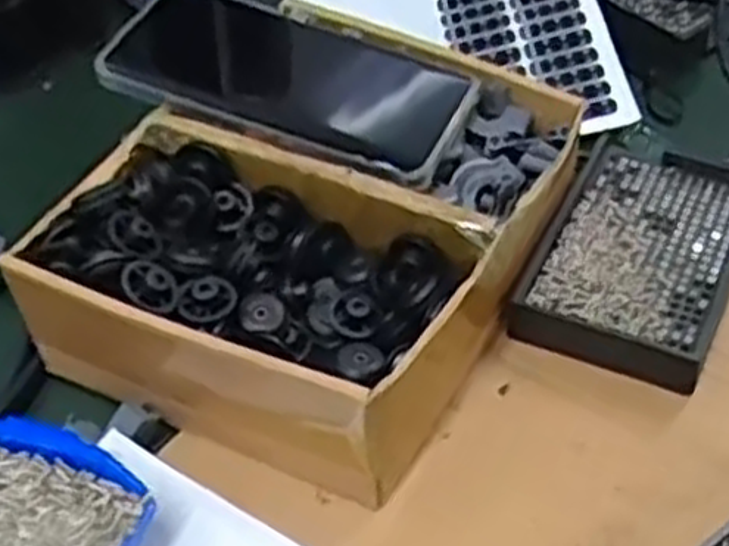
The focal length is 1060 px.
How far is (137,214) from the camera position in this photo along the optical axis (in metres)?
0.461

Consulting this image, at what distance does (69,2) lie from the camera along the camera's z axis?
628 millimetres

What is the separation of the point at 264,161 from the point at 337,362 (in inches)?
3.77

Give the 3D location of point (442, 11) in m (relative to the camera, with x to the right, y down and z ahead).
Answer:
(0.050, -0.160, 0.663)

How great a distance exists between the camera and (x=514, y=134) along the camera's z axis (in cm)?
49.9

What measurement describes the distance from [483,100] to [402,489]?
0.193 m

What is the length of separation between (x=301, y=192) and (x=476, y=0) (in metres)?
0.248

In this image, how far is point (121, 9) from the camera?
671mm

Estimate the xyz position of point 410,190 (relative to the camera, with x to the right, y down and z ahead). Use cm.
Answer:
(2.0, -3.4, 44.5)

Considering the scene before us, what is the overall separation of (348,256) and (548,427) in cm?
11.5

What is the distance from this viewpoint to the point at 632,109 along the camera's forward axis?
1.902ft

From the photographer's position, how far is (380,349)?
44.0 cm

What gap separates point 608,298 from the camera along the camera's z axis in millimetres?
472

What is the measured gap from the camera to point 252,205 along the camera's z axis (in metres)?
0.479

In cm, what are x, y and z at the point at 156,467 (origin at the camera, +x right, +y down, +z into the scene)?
(-8.1, 7.8, 43.2)

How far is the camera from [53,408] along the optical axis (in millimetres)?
473

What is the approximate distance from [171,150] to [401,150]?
48.8cm

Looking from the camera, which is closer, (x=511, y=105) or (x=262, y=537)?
(x=262, y=537)
